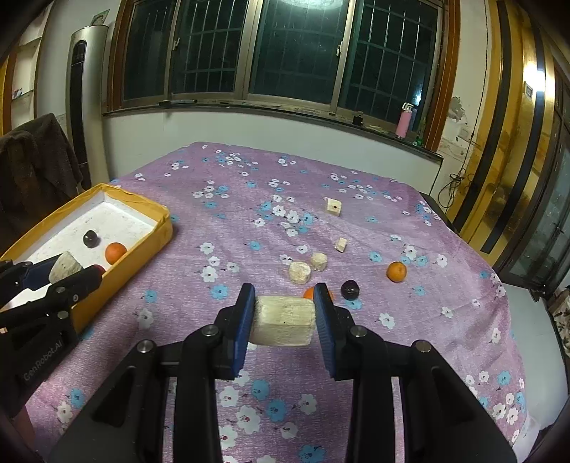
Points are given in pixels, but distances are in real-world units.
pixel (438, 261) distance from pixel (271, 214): 308 millimeters
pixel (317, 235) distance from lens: 350 millimeters
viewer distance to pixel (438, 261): 304 millimeters
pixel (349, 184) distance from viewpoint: 549 millimeters
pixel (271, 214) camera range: 385 millimeters
